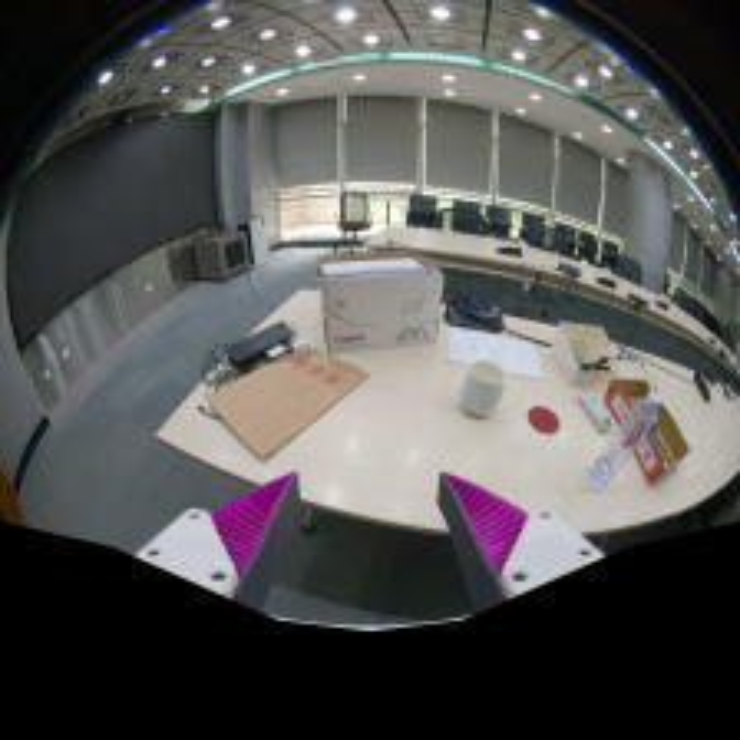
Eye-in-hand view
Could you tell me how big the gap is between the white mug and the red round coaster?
10.8 centimeters

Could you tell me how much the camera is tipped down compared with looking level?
38°

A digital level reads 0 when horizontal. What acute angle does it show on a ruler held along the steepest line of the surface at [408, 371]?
0°

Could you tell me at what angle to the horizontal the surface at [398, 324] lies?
90°

